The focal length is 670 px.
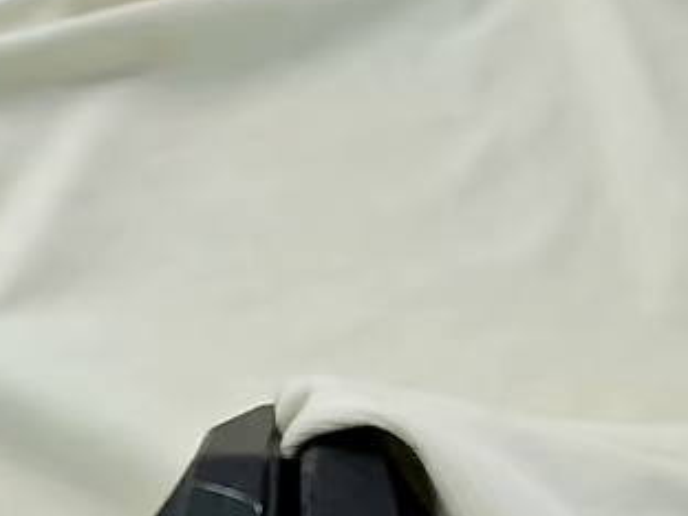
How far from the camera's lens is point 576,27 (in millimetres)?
222

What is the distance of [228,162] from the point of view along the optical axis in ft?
0.646

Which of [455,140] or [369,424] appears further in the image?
[455,140]

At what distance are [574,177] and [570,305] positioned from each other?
4.0 cm

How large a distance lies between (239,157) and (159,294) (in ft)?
0.159

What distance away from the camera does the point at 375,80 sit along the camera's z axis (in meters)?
0.213

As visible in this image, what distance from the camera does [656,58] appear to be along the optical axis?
0.703 ft

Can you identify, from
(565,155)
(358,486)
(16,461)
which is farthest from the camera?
(565,155)

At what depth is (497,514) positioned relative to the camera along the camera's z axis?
2.76 inches

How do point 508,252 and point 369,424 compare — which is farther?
point 508,252

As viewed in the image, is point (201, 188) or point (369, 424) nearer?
point (369, 424)

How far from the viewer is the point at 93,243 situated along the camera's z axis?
0.594 feet

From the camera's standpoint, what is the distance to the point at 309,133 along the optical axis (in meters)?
0.202

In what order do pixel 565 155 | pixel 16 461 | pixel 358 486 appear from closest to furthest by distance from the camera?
1. pixel 358 486
2. pixel 16 461
3. pixel 565 155

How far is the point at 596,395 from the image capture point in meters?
0.153

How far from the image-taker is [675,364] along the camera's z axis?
0.156m

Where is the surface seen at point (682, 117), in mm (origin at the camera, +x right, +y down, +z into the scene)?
(93, -37, 201)

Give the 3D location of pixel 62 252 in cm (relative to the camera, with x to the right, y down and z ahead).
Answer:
(-7.6, -0.2, 17.9)

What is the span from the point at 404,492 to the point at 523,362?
0.323 feet

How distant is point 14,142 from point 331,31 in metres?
0.101

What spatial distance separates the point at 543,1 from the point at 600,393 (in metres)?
0.132

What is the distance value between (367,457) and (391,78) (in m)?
0.161

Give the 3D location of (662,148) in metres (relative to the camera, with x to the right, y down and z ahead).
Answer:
(0.085, -0.028, 0.195)
